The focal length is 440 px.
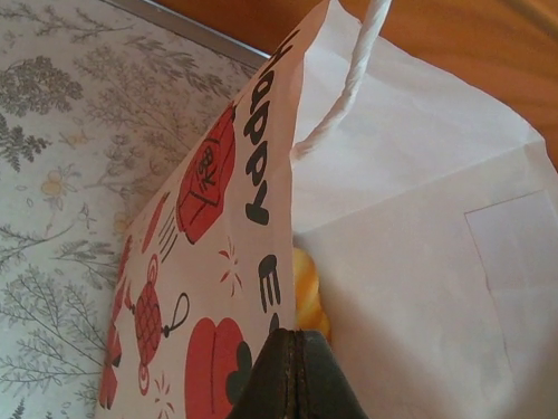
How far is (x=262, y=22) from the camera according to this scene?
0.465 m

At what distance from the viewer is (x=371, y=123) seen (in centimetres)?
19.1

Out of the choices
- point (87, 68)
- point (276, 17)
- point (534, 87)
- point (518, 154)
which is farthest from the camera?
point (534, 87)

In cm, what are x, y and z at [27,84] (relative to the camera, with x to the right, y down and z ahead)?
(-19.7, -9.8, 33.9)

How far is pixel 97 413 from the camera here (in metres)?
0.273

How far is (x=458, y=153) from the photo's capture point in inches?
7.91

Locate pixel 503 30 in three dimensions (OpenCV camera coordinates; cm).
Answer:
(24.1, -19.1, 45.4)

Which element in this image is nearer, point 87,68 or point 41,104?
point 41,104

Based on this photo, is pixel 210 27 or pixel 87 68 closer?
pixel 87 68

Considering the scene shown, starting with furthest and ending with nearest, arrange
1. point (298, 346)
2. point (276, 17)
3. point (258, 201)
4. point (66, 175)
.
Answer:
point (276, 17), point (66, 175), point (258, 201), point (298, 346)

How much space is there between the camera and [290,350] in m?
0.080

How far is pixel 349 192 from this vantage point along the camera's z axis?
0.251m

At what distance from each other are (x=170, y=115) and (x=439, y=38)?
30.4cm

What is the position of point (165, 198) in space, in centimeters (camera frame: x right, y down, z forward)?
(-5.8, -0.6, 22.3)

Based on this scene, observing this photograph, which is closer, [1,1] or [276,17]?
[1,1]

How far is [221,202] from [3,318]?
0.716 feet

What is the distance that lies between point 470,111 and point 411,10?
318 millimetres

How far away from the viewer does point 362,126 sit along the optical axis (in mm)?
193

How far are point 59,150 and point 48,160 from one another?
0.012 metres

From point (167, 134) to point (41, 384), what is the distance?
0.214m

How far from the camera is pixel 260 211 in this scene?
119 mm

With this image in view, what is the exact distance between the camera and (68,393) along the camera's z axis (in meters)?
0.291

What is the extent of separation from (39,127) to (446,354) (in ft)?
1.062
